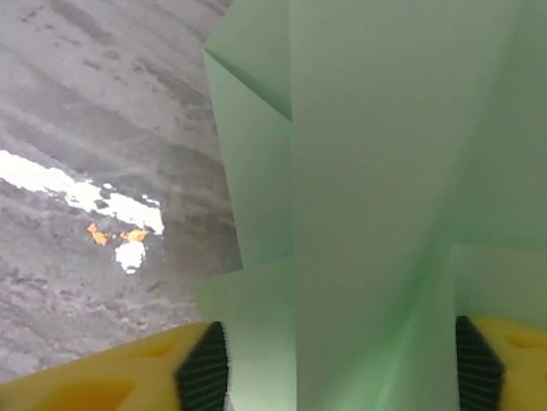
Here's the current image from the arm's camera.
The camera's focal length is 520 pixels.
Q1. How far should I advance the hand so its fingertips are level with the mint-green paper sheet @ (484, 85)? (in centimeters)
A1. Roughly 1.8 centimeters

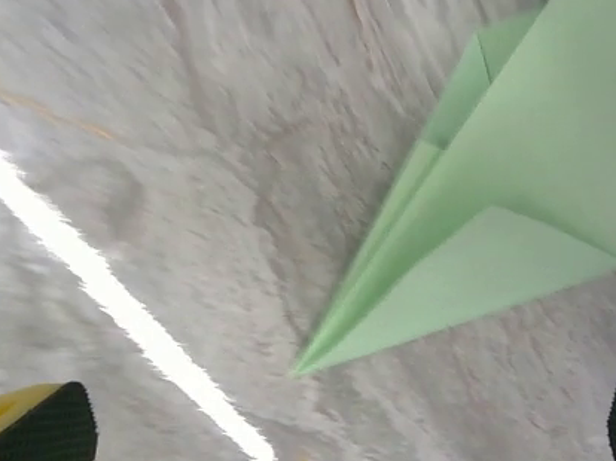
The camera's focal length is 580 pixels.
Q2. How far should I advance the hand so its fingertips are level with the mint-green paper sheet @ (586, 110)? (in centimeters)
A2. Roughly 10.8 centimeters

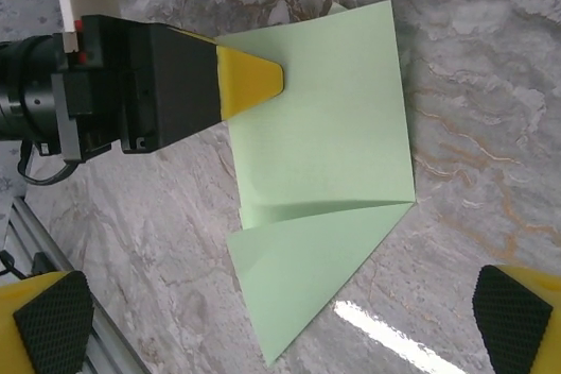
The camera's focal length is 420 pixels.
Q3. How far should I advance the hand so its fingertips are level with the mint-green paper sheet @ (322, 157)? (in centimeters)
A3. Roughly 12.6 centimeters

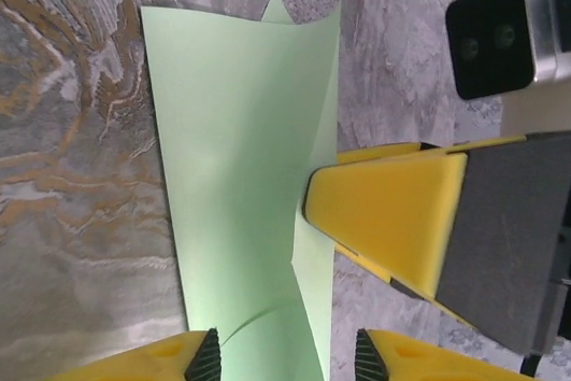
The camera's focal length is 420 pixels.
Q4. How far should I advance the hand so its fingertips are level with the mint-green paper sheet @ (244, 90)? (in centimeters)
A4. Roughly 6.4 centimeters

